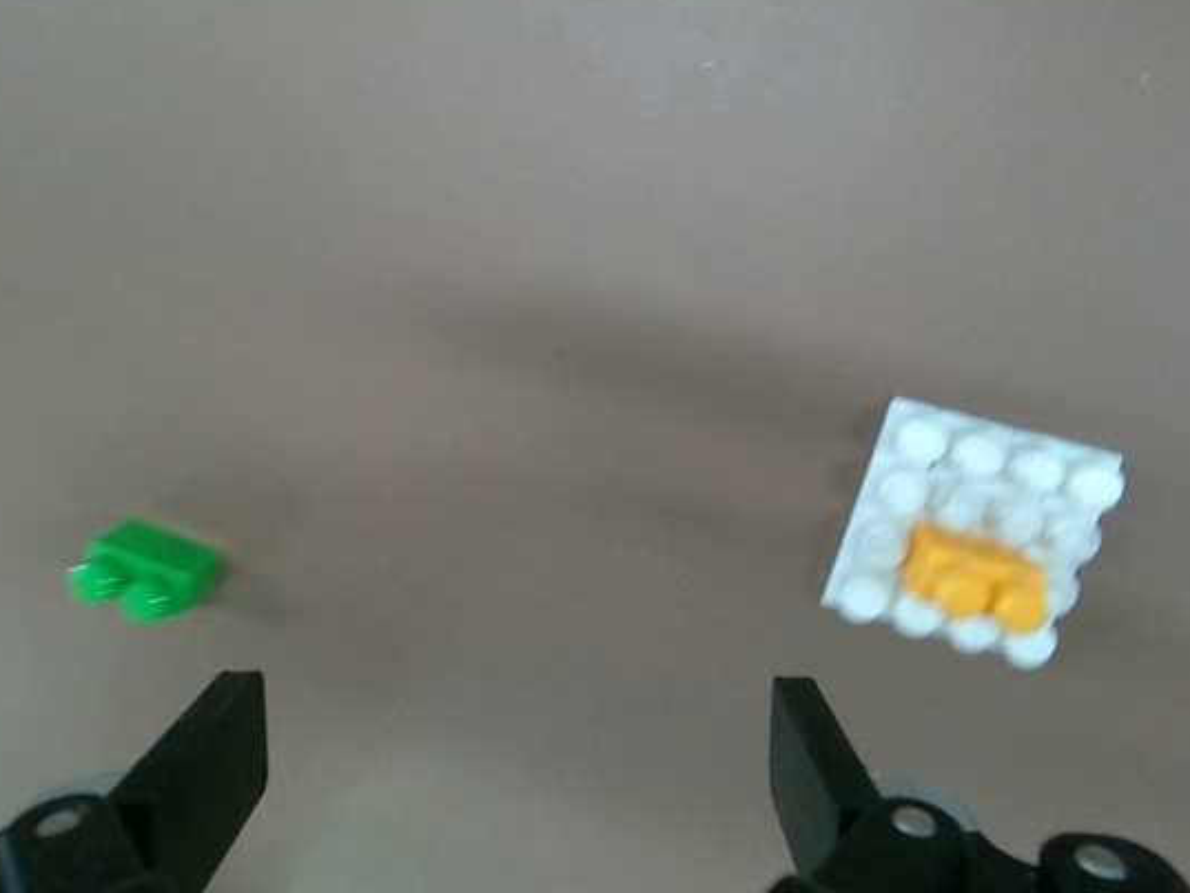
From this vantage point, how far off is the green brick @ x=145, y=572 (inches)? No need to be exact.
20
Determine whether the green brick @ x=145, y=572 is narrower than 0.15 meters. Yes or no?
yes
